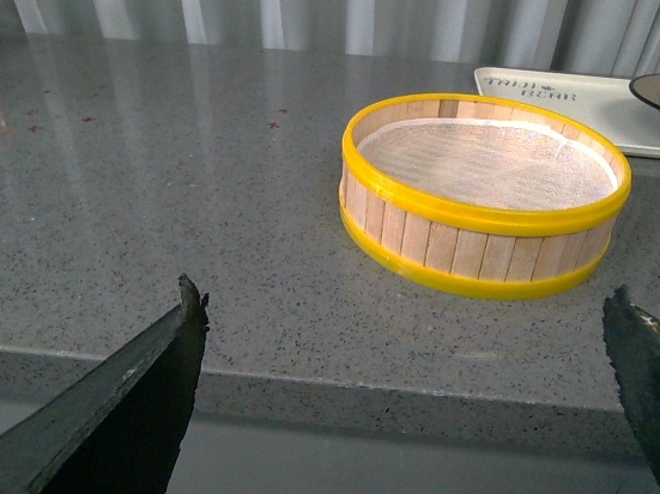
Quick check: fingertips to the steamer basket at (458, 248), along the approach axis, how far? Round it. 17 centimetres.
For the steamer basket, what's the left/right correction for the gripper? Round it. 5 centimetres right.
